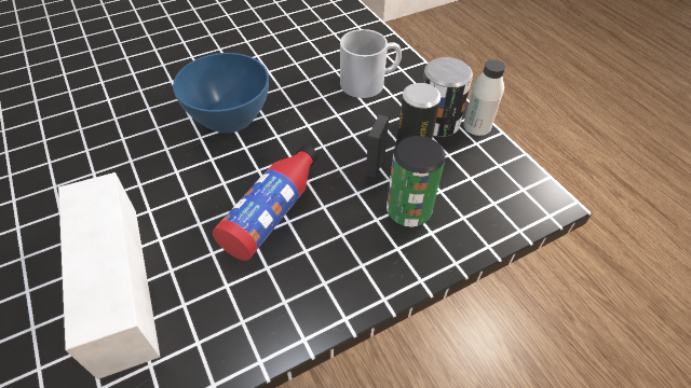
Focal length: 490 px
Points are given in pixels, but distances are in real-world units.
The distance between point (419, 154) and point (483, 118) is 22.6 centimetres.
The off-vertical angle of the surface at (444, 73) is 90°.
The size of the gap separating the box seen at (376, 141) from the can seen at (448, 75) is 8.8 centimetres.
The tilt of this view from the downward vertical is 40°.
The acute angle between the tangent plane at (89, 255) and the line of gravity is 90°.
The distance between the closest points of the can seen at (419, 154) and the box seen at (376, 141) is 4.4 centimetres.
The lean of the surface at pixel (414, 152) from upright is 90°.
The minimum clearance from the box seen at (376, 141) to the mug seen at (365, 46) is 14.2 centimetres.
